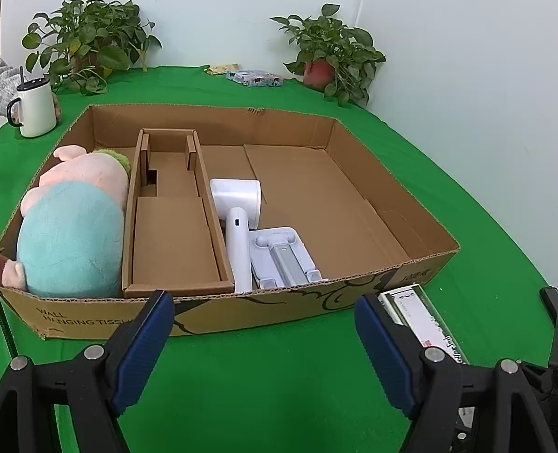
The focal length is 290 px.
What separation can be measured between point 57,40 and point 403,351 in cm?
108.2

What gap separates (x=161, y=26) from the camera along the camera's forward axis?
0.826 m

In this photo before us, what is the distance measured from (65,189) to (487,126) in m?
0.829

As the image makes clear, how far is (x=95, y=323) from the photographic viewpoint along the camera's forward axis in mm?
162

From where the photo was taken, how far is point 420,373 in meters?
0.067

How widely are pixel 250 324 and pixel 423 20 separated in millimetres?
1003

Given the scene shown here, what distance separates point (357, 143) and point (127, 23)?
0.859 m

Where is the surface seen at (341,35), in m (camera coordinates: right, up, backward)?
(0.240, 0.702, -0.871)

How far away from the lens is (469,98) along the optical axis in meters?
0.590

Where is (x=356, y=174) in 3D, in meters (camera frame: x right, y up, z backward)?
(0.127, 0.085, -0.454)

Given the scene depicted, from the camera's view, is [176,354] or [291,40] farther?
[291,40]

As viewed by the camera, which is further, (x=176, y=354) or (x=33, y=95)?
(x=33, y=95)

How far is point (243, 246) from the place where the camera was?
25.5 cm

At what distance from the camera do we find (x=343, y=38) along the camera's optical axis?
2.862ft

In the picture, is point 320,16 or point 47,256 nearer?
point 47,256

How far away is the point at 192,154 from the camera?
1.056ft

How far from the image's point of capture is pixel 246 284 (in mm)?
232

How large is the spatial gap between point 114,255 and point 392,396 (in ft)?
0.576

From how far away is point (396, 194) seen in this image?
374mm

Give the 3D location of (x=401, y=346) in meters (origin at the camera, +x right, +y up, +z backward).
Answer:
(0.038, -0.037, -0.078)

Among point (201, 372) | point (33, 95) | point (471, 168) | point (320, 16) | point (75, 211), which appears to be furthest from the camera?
point (320, 16)

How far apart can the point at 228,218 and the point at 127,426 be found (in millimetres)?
209

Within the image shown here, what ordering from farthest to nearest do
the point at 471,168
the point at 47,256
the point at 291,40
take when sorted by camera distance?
the point at 291,40 → the point at 471,168 → the point at 47,256
